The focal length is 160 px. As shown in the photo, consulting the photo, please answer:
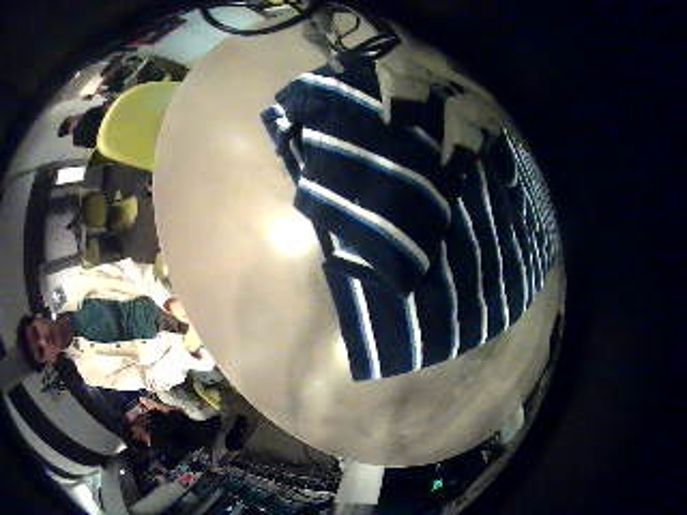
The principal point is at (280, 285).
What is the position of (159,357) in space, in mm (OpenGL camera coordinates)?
(-429, -257, -461)

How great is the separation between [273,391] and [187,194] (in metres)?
0.233

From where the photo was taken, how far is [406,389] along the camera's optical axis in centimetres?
9.7

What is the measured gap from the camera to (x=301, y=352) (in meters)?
0.130

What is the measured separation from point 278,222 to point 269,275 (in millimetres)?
41

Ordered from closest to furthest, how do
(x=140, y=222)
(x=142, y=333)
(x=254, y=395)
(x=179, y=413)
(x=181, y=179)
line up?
(x=181, y=179), (x=254, y=395), (x=142, y=333), (x=179, y=413), (x=140, y=222)

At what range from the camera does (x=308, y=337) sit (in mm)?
124

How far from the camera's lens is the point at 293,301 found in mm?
121

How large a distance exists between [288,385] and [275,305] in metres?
0.088

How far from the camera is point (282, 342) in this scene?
13.6cm

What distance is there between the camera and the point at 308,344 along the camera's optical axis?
126mm

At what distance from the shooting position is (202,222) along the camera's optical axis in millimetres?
139

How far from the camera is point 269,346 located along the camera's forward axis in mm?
143

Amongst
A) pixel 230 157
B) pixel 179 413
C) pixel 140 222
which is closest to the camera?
pixel 230 157

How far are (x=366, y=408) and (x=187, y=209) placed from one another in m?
0.267

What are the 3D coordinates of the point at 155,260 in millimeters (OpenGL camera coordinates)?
(-1443, 290, -1570)

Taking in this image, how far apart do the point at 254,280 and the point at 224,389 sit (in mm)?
1630

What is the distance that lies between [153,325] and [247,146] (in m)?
0.631

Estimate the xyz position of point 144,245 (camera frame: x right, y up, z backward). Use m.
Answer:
(-1.715, 0.509, -1.633)

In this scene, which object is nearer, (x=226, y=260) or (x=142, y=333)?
(x=226, y=260)

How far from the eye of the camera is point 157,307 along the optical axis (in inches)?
20.13

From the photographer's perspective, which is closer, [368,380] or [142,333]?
[368,380]

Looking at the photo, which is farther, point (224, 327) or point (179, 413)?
point (179, 413)
